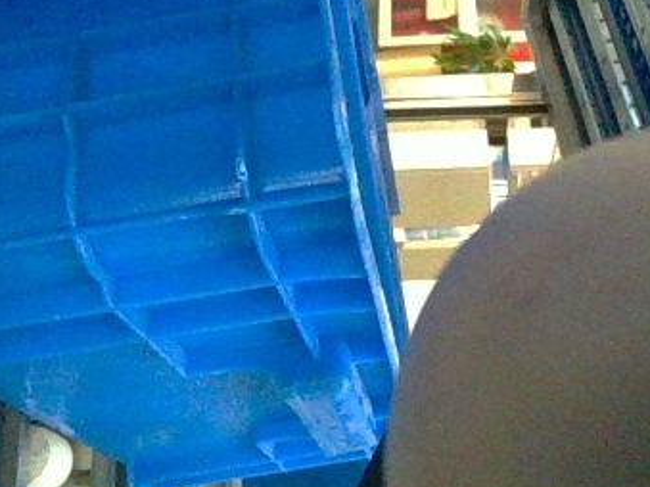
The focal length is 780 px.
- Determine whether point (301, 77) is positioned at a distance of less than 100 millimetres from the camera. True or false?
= false
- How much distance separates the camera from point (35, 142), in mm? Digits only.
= 222
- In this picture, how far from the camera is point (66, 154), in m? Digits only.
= 0.217
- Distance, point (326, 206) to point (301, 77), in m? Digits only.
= 0.036
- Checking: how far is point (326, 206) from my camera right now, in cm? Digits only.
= 21.4
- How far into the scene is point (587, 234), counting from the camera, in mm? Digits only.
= 71
